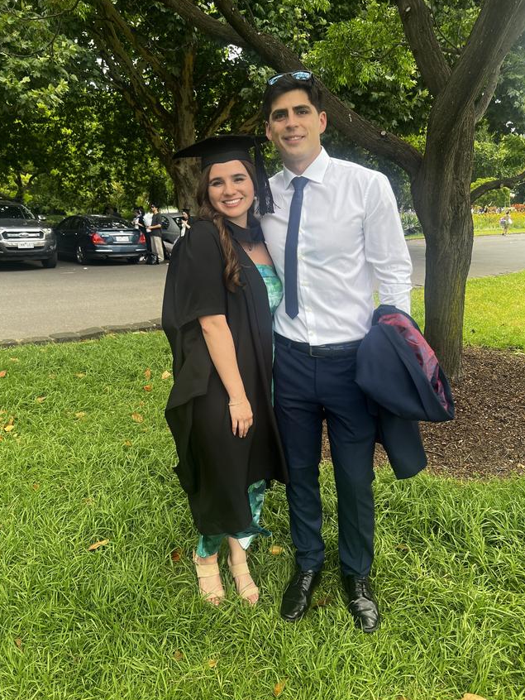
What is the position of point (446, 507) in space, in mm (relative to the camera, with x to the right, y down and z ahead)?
(974, 832, 2702)

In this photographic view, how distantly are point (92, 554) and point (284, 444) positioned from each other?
118cm

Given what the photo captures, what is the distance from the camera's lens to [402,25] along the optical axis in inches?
160

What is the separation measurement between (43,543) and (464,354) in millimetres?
4398

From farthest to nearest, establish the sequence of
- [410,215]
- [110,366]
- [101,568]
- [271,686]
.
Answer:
[410,215] > [110,366] > [101,568] > [271,686]

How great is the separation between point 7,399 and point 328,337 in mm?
3429

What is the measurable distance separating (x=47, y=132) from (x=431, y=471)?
21.6 m

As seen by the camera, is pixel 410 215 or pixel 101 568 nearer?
pixel 101 568

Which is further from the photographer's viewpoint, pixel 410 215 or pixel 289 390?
pixel 410 215

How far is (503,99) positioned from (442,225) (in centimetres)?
852

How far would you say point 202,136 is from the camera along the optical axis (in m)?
14.6

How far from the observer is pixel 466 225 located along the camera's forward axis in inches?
161

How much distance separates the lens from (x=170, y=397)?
200 cm

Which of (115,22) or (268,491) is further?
(115,22)

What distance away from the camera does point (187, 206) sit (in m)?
13.3

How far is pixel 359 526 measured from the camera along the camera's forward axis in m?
2.19

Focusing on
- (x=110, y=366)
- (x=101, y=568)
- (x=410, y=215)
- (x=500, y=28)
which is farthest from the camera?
(x=410, y=215)

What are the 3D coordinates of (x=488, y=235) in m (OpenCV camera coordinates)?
(14.01, -7.10, 31.87)

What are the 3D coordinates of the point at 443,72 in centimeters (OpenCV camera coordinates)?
(136, -209, 387)

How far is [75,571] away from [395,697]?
152 centimetres

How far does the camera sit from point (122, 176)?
2443cm

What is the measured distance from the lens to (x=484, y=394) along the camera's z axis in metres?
4.32

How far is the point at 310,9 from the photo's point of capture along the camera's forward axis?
4.53m
